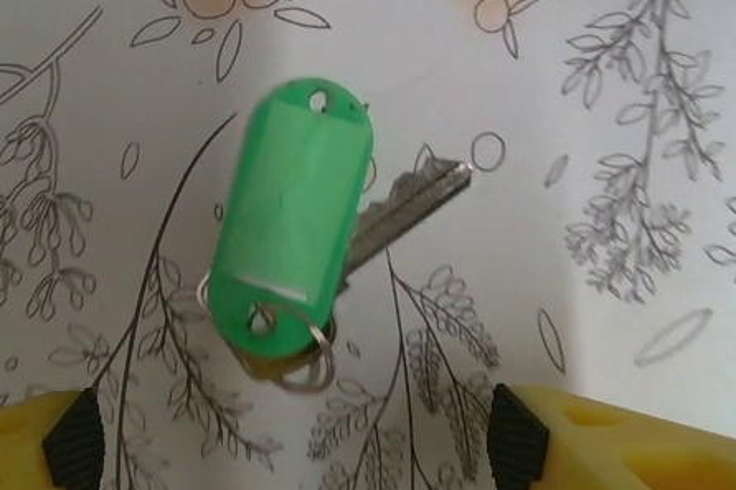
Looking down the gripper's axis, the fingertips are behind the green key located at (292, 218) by 2.7 centimetres.
